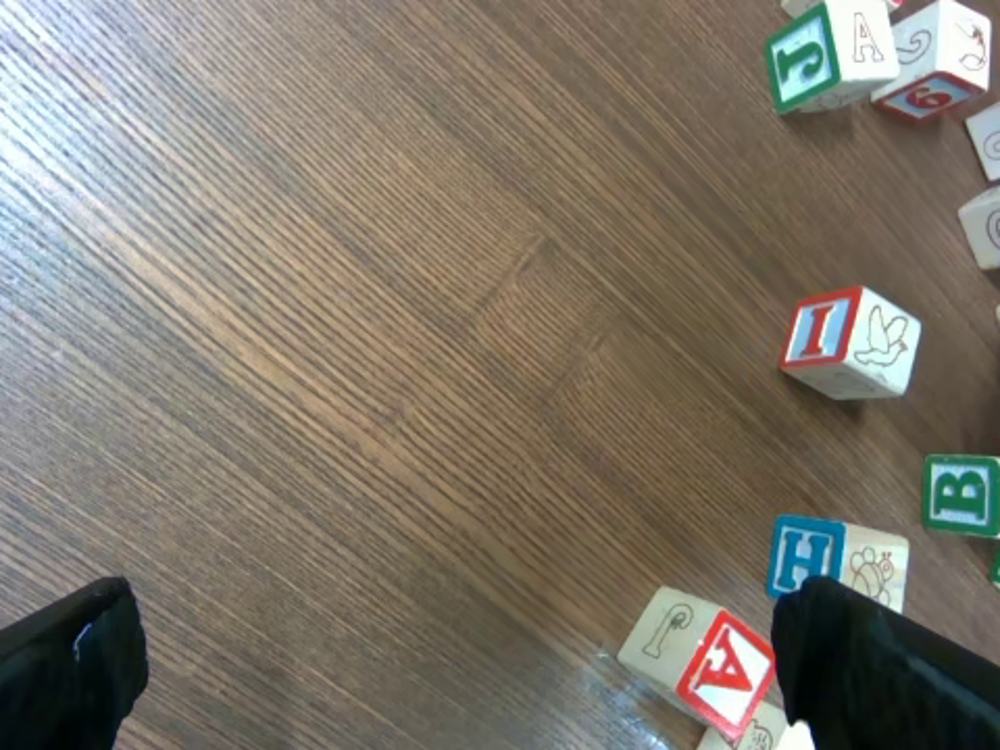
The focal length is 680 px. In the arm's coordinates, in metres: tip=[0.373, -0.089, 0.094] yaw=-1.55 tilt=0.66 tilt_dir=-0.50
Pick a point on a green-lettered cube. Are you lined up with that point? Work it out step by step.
Green-lettered cube: at (984, 490)
Going straight down, the gripper lands at: (334, 531)
Offset right in the image ≈ 0.238 m
Offset up in the image ≈ 0.009 m
Image right, in the arm's axes = (cos(yaw), sin(yaw)) = (cos(-1.55), sin(-1.55)) = (0.021, -1.000)
Image up, in the arm's axes = (-sin(yaw), cos(yaw)) = (1.000, 0.021)
Move = offset right · image right + offset up · image up = 0.238 · (0.021, -1.000) + 0.009 · (1.000, 0.021) = (0.014, -0.238) m
Target = tip + move = (0.373, -0.089) + (0.014, -0.238) = (0.387, -0.327) m
Length of the move = √(0.014² + (-0.238)²) = 0.238 m
Lined up (within 0.02 m)? 0.238 ≥ 0.02, so no
